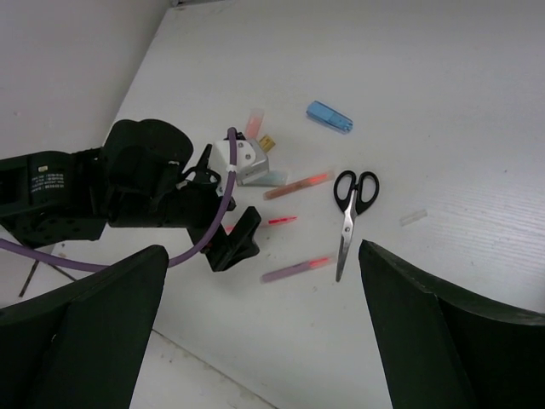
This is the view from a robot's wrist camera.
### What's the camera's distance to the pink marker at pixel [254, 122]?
approx. 0.598 metres

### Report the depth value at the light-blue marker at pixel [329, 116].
approx. 0.525 metres

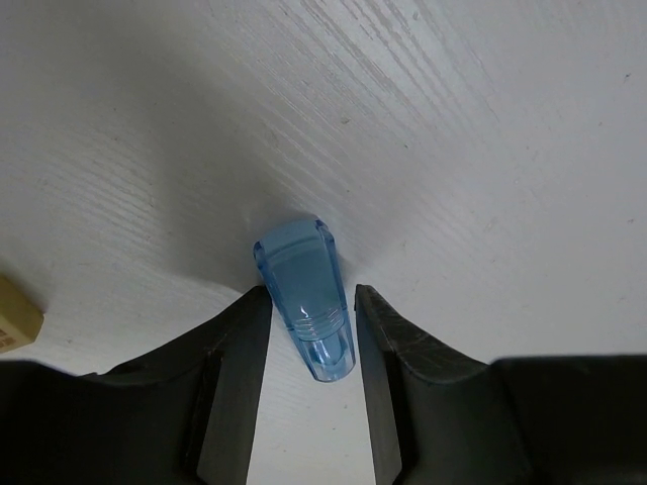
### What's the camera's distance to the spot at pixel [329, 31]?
approx. 0.101 metres

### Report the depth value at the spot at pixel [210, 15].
approx. 0.092 metres

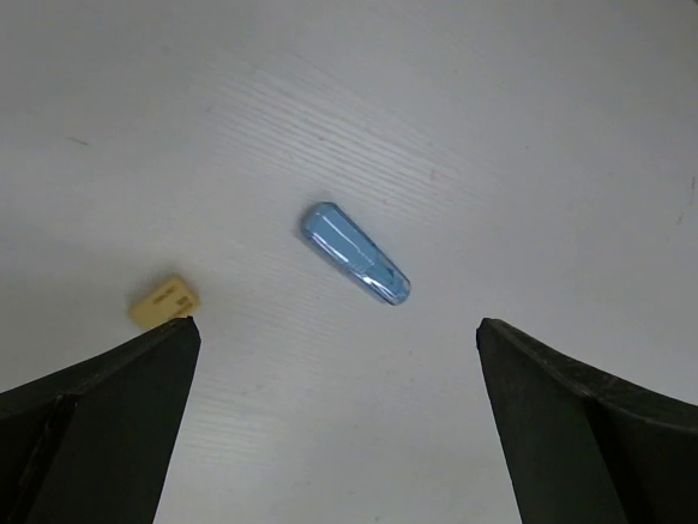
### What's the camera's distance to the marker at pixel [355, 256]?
approx. 0.286 metres

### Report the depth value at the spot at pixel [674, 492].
approx. 0.058 metres

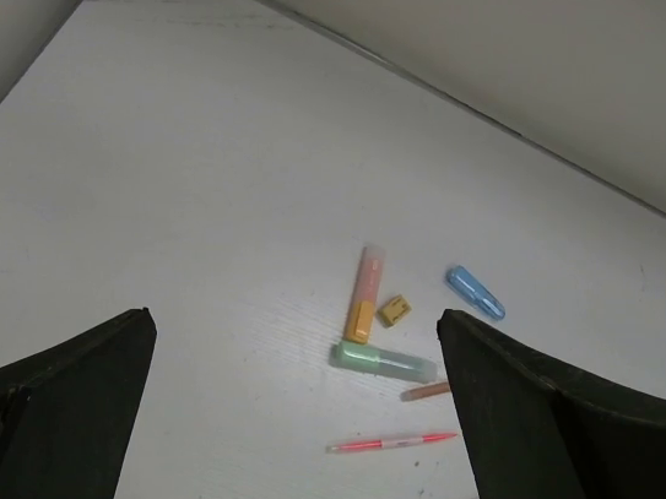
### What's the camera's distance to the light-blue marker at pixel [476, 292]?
approx. 0.579 metres

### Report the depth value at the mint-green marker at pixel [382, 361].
approx. 0.501 metres

